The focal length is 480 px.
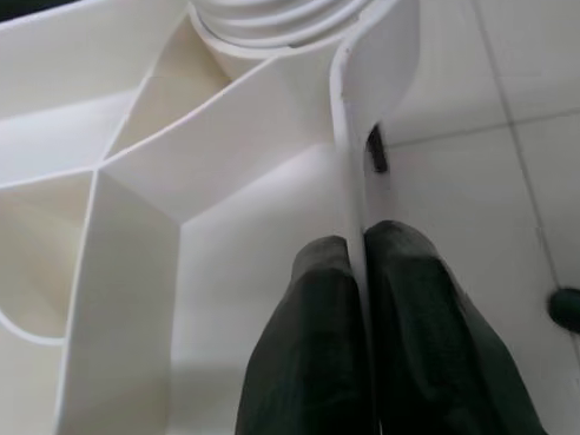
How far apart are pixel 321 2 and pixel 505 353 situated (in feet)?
0.26

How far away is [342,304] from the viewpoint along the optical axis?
6.9 cm

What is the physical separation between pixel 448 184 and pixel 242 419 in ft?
2.68

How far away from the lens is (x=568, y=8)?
2.824ft

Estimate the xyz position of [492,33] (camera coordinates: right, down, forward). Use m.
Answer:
(0.386, -0.352, 0.890)

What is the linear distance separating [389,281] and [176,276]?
96 mm

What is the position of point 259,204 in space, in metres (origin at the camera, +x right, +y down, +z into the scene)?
(-0.009, -0.004, 0.156)

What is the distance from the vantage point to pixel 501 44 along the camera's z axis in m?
0.88

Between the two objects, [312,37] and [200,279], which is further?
[200,279]

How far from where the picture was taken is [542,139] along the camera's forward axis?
31.84 inches

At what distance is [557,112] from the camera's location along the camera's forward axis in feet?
2.67

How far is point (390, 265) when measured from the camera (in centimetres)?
7.1

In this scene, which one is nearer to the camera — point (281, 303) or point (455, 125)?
point (281, 303)

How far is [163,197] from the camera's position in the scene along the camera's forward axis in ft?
0.47

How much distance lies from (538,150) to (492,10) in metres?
0.31

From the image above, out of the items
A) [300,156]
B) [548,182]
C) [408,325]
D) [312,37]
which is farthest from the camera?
[548,182]

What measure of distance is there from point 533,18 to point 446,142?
302mm

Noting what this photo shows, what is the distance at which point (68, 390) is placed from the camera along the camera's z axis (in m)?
0.11

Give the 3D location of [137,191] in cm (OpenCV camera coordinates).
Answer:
(-4.3, -0.7, 14.0)

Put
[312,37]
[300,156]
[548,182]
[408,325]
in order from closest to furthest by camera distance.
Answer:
[408,325] → [312,37] → [300,156] → [548,182]

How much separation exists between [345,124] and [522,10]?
986 millimetres

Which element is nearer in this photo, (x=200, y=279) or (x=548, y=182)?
(x=200, y=279)

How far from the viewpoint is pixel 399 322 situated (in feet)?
0.21
